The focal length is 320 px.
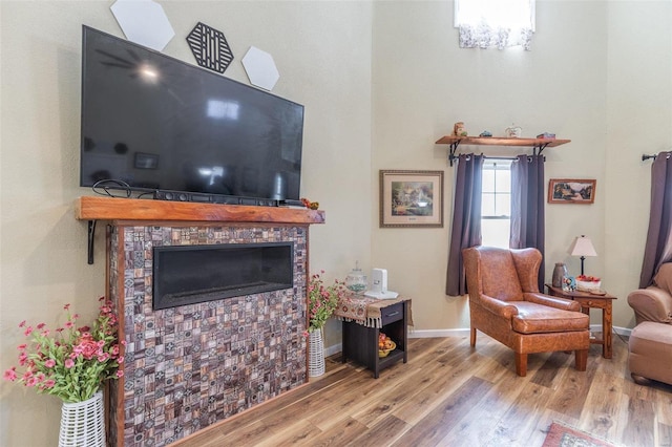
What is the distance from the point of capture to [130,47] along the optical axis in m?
1.70

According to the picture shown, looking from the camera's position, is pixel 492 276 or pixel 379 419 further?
pixel 492 276

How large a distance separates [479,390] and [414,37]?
350 centimetres

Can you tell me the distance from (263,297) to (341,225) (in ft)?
3.92

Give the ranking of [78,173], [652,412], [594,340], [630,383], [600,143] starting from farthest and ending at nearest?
[600,143] > [594,340] > [630,383] > [652,412] > [78,173]

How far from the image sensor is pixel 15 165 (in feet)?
5.17

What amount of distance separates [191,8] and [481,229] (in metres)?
3.42

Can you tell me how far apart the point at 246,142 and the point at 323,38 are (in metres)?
1.52

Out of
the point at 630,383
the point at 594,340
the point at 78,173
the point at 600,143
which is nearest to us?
the point at 78,173

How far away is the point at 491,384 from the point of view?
2510 mm

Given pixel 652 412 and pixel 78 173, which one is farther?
pixel 652 412

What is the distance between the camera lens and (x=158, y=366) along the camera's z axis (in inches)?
69.0

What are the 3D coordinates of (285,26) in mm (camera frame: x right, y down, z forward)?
(-436, -1687, 2707)

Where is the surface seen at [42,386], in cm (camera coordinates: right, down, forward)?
(-136, 76, 147)

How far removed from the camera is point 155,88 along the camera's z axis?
1.79 m

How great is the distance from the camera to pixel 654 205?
134 inches

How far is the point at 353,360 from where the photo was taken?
2881mm

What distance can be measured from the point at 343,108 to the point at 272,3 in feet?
3.48

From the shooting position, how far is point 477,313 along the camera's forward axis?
3.20m

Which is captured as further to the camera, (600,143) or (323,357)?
(600,143)

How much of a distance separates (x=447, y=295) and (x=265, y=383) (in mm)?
2215

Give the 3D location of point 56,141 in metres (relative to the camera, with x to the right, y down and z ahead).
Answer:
(-1.49, -0.44, 1.68)

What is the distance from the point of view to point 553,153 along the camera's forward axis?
11.9ft
